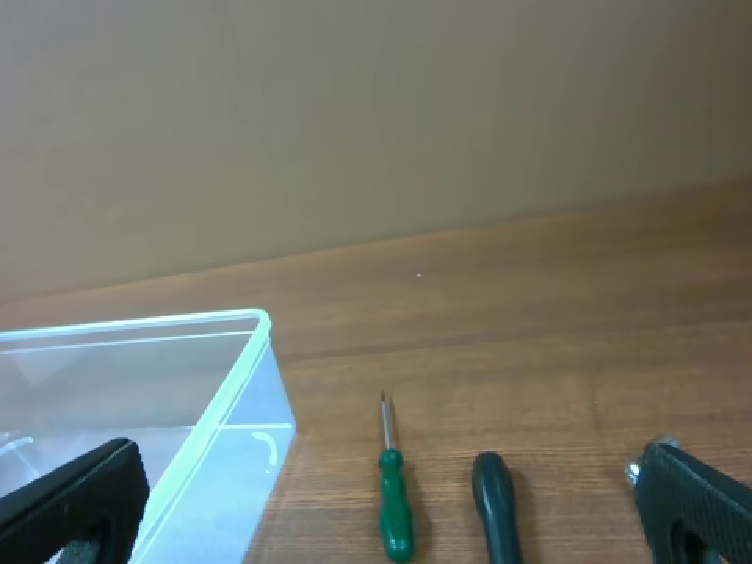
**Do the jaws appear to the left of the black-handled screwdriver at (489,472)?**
yes

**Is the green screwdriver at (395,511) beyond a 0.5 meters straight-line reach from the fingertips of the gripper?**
no

